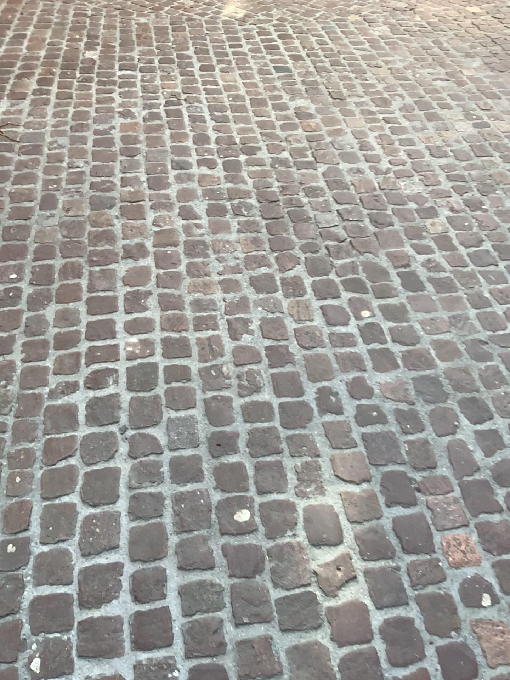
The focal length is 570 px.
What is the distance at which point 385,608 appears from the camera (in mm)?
1283

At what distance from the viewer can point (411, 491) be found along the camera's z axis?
1.48m

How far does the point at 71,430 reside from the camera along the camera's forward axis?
1.55 meters

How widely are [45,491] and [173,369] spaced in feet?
1.59

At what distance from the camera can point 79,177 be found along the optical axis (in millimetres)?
2287

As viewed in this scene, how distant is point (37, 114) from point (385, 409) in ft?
6.85

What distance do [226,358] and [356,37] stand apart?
277 cm

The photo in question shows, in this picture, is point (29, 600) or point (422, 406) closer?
point (29, 600)

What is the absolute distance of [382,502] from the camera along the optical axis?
4.77 ft

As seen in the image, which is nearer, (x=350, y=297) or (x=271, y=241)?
(x=350, y=297)

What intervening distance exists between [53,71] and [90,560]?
2551 mm

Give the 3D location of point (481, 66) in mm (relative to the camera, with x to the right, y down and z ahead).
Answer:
(1324, -1602, 3346)

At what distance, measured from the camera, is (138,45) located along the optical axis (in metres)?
3.23

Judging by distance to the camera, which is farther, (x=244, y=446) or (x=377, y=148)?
(x=377, y=148)

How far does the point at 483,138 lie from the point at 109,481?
7.80 feet

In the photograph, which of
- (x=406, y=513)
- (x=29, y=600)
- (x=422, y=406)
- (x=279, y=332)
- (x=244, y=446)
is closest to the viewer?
(x=29, y=600)

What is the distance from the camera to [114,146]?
247cm

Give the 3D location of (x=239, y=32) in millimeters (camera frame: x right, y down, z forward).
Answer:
(-104, -1883, 3490)

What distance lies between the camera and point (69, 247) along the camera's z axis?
79.2 inches

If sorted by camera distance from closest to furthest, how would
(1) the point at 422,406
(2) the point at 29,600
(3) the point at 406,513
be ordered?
(2) the point at 29,600 < (3) the point at 406,513 < (1) the point at 422,406

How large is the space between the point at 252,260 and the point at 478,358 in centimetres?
83

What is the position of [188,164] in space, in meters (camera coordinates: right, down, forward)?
(-0.29, -0.74, 2.42)

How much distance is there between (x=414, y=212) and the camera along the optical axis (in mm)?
2301
